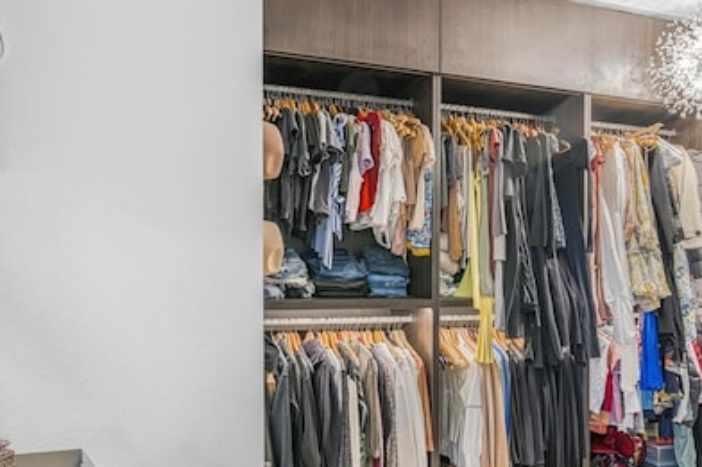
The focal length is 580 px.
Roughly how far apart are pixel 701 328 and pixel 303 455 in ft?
7.33

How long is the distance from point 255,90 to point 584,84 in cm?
206

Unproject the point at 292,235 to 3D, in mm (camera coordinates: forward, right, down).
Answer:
(2703, -274, 12)

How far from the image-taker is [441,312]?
117 inches

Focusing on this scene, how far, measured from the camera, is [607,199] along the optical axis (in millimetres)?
2885

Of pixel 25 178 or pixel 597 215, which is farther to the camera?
pixel 597 215

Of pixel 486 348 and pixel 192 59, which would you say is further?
pixel 486 348

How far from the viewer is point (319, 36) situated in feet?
8.25

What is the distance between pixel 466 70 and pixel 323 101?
26.9 inches

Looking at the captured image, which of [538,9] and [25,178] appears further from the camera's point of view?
[538,9]

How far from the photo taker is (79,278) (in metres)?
1.33

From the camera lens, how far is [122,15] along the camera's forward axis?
1.41 metres

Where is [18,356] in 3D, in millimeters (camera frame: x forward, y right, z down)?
(1274, -755, 281)

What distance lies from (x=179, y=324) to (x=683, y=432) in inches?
116

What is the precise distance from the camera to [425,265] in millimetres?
2720

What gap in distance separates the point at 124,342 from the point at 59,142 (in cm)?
49

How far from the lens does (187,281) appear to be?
140cm

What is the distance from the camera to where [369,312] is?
287cm

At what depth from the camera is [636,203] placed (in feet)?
9.54

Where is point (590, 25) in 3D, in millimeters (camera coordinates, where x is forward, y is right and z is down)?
(3006, 1186, -1027)

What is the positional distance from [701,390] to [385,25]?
2.40 metres
